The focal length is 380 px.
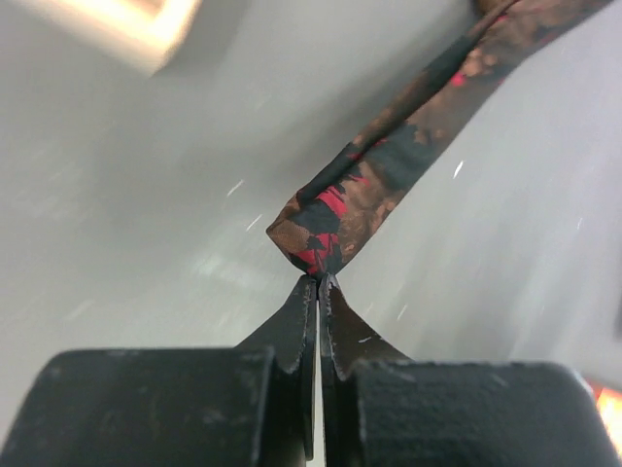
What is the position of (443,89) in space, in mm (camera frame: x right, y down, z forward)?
(66, -75, 196)

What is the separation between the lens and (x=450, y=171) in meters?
0.259

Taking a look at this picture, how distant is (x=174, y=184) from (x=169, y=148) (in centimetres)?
1.7

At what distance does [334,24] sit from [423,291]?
7.15 inches

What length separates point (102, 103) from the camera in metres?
0.160

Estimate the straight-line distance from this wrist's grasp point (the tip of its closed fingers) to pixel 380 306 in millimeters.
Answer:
120

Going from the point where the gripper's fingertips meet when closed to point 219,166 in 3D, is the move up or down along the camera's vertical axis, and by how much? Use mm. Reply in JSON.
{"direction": "up", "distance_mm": 53}

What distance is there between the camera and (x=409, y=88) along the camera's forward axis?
0.691ft

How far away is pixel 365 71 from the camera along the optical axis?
0.696 ft

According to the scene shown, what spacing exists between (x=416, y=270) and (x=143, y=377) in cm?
24.8

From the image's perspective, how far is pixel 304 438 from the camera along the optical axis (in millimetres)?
70

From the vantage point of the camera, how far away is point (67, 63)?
152 millimetres

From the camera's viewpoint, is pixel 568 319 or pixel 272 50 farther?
pixel 568 319

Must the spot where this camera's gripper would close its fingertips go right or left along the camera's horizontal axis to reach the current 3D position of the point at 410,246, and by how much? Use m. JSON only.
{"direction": "right", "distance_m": 0.063}

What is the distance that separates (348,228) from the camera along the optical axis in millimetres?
159

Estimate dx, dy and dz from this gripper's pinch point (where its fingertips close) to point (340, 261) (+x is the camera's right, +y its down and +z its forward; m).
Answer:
(0.009, -0.009, 0.000)

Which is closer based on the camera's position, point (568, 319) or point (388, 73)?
point (388, 73)

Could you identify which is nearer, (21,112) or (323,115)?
(21,112)

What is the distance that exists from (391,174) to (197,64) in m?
0.104

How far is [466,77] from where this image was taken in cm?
20.3

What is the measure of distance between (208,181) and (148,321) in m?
0.077

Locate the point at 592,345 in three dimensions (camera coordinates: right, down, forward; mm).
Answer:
(301, 122, 409)

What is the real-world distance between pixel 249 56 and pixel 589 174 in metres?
0.316

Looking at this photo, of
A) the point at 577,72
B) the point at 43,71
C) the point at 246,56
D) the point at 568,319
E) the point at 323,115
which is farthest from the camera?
the point at 568,319

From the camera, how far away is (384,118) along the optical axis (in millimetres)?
198

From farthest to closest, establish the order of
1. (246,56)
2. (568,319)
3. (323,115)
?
(568,319) > (323,115) > (246,56)

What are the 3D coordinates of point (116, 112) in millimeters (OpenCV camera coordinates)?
(-87, -53, 164)
